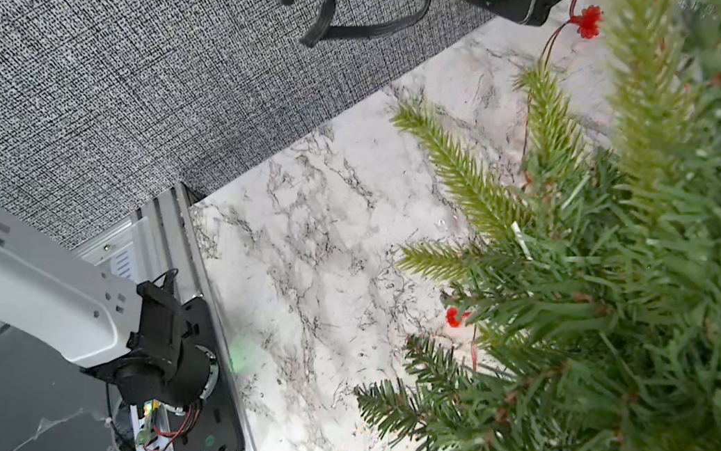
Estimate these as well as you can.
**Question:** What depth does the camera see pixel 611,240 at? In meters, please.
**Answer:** 0.156 meters

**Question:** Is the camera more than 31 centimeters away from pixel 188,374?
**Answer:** yes

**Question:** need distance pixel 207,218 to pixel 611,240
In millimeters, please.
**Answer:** 632 millimeters

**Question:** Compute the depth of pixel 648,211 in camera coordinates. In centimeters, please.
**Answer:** 13.7 centimeters

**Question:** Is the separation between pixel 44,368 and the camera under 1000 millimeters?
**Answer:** yes

